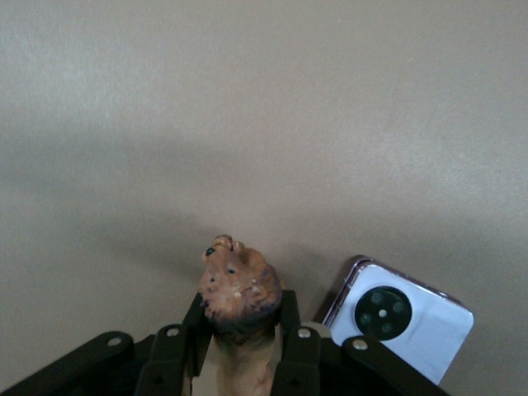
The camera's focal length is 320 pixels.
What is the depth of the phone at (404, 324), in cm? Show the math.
Physical span ≈ 7.1 cm
Opposite edges: (338, 293), (457, 350)
Span in pixels = √((457 - 338)² + (350 - 293)²) = 132 px
Depth = focal length · physical span / span in pixels = 320 · 7.1 / 132 = 17.2 cm
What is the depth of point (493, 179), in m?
0.179
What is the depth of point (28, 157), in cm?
17.9
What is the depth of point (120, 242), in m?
0.184
